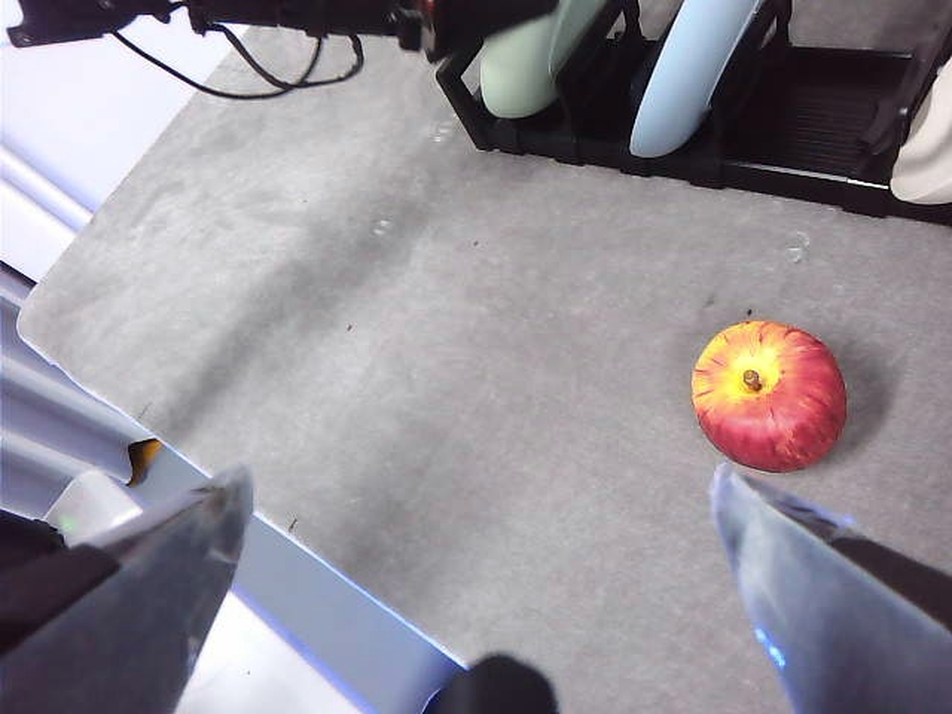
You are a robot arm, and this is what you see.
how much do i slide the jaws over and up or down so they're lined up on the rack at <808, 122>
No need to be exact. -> right: 21 centimetres, up: 5 centimetres
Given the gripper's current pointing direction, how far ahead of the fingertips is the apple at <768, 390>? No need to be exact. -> about 17 centimetres
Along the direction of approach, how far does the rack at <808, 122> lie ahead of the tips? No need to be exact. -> about 35 centimetres
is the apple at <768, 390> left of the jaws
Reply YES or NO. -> NO
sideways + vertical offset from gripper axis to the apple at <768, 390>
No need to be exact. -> right: 13 centimetres, down: 6 centimetres
